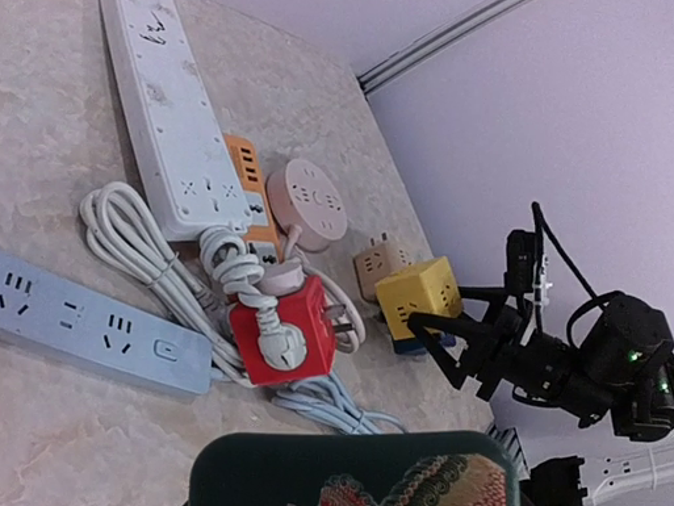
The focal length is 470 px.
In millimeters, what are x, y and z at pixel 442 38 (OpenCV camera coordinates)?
(199, -413, 815)

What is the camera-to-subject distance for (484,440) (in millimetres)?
68

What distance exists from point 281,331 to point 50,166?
20.8 cm

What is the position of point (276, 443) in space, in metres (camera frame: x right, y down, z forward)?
(-0.010, 0.031, 0.071)

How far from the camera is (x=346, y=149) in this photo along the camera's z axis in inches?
26.68

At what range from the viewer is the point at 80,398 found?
0.249m

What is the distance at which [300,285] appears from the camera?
32.7 centimetres

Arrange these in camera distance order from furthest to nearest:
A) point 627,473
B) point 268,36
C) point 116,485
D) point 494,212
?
point 494,212, point 268,36, point 627,473, point 116,485

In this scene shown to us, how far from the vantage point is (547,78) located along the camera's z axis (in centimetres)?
73.0

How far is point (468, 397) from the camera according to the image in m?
0.683

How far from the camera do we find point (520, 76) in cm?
75.7

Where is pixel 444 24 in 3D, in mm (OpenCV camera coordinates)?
(202, -438, 799)

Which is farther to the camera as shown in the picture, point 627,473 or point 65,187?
point 627,473

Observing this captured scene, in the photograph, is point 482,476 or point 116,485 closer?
point 482,476

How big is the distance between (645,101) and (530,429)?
0.621 meters

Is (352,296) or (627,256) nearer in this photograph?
(352,296)

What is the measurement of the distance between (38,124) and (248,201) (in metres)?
0.194

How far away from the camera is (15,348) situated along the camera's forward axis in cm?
22.7

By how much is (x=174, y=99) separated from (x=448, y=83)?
623 mm

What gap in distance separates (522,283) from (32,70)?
0.443m

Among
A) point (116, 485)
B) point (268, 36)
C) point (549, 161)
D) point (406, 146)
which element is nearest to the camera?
point (116, 485)

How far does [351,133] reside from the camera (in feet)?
2.356

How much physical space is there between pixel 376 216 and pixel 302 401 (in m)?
0.363
